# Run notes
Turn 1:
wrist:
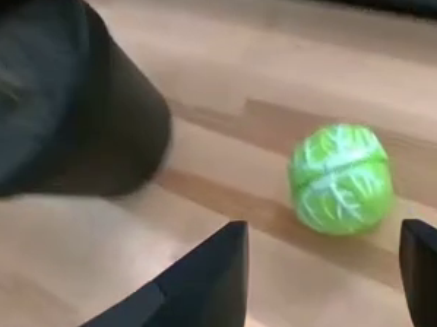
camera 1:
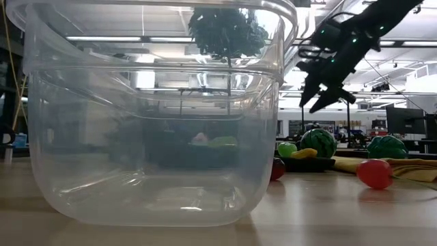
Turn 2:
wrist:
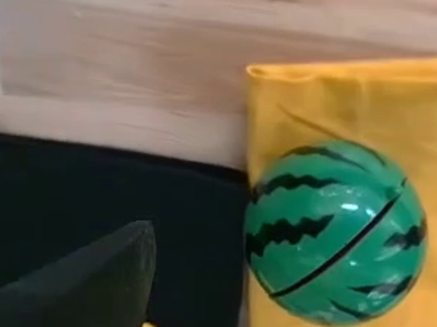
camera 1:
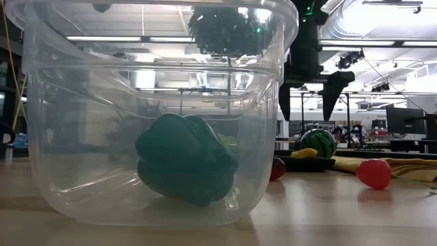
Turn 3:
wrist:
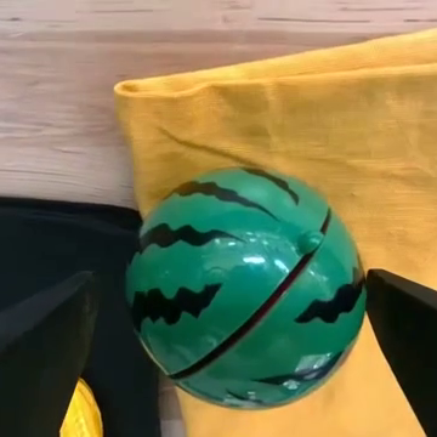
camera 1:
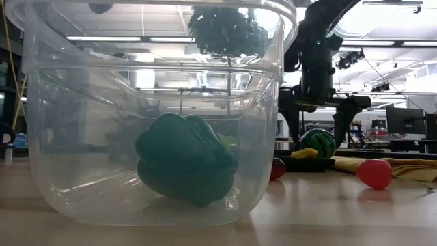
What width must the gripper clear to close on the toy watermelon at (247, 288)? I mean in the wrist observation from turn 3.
about 0.054 meters
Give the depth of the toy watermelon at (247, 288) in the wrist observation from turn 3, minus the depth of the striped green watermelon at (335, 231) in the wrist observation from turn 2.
-0.057 meters
